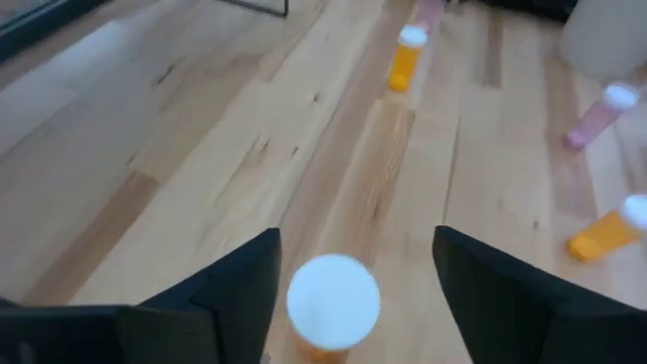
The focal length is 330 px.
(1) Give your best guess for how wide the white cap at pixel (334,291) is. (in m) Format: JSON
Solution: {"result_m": 0.044}
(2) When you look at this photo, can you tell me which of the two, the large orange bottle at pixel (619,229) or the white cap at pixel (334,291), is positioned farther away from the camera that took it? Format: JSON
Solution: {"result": "large orange bottle"}
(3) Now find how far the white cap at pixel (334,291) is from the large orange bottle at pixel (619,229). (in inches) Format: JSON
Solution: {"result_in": 8.3}
